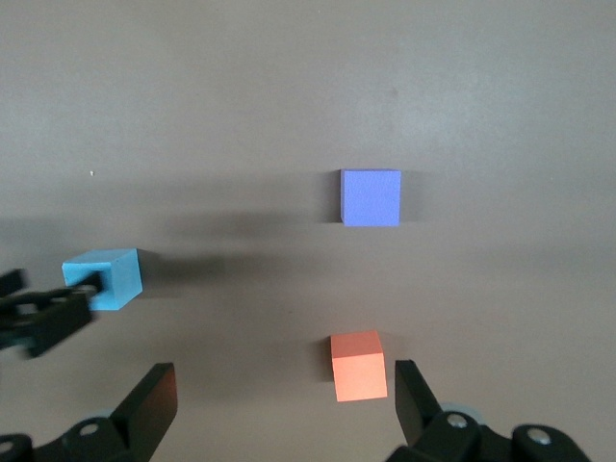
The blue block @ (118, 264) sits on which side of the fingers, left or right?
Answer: From what I can see, left.
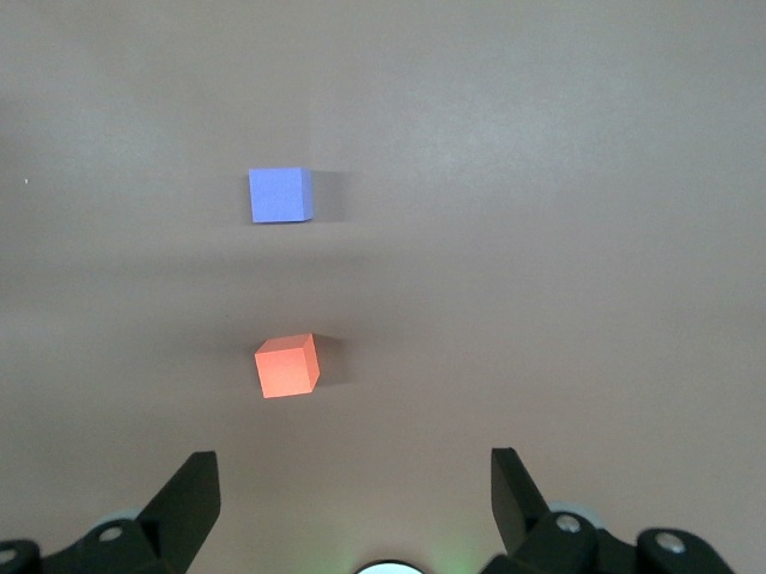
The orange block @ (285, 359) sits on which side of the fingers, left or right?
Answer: From what I can see, left.
